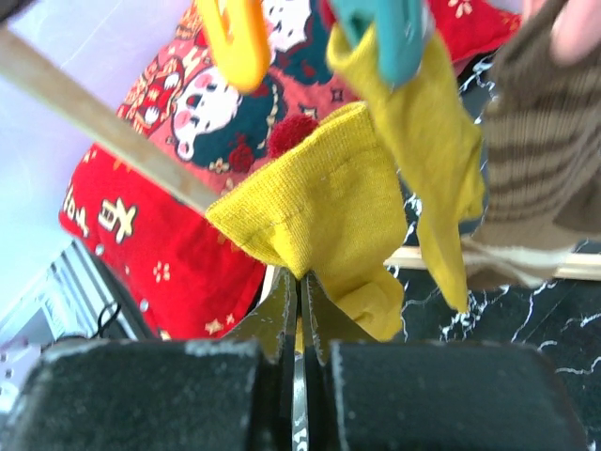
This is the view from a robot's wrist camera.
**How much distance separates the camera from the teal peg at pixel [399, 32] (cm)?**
Around 10.2 cm

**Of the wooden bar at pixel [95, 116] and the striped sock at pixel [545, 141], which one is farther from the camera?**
The wooden bar

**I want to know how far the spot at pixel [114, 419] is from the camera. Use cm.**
Around 3.0 cm

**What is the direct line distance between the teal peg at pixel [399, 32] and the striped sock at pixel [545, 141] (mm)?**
Around 63 mm

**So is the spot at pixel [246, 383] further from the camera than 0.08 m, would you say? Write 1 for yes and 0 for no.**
0

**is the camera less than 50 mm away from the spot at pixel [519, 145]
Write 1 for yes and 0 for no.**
0

